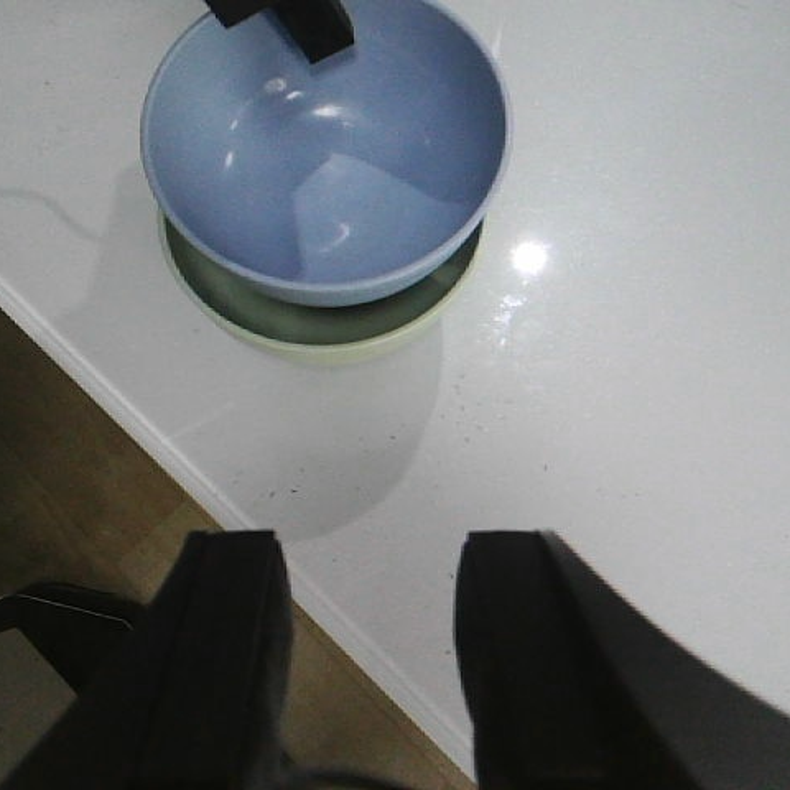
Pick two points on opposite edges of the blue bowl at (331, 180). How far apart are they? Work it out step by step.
Real size ≈ 13.3 cm
Edges: (146, 174), (508, 135)
Size in pixels = √((508 − 146)² + (174 − 135)²) = 364 px
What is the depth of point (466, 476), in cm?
34.8
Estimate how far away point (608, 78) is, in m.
0.434
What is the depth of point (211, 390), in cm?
36.3
